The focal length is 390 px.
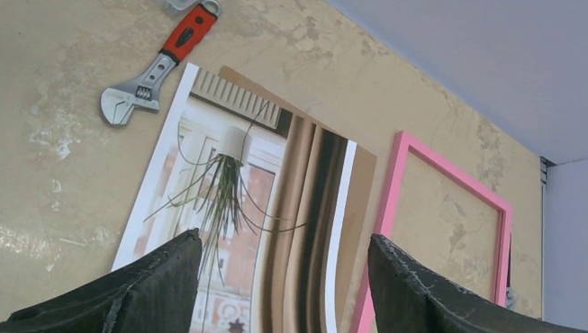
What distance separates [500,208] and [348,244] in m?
0.414

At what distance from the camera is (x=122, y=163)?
18.57 inches

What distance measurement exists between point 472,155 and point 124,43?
700 millimetres

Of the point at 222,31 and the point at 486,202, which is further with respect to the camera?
the point at 486,202

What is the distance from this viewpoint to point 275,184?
0.565 metres

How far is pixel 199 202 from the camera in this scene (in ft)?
1.652

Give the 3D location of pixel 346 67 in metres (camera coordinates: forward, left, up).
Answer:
(0.704, -0.095, 0.180)

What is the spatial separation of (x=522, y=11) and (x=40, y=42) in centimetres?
72.1

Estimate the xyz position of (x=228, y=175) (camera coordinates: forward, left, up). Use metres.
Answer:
(0.533, 0.089, -0.013)

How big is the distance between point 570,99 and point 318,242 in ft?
2.080

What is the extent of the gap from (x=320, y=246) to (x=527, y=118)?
0.620 metres

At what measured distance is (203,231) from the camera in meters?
0.497

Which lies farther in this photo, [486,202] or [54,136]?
[486,202]

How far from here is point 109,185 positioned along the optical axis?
45.9 cm

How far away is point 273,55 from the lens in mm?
628

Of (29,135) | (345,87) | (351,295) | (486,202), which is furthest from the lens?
(486,202)

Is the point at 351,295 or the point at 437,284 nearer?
the point at 437,284

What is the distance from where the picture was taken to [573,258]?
0.868 meters

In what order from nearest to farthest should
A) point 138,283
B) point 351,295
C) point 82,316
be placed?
point 82,316 → point 138,283 → point 351,295

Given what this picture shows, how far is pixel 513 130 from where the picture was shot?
91.8 cm

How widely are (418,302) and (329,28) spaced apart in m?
0.687

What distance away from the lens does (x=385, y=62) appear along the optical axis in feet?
2.503

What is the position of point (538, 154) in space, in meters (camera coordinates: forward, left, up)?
(0.969, -0.630, 0.031)
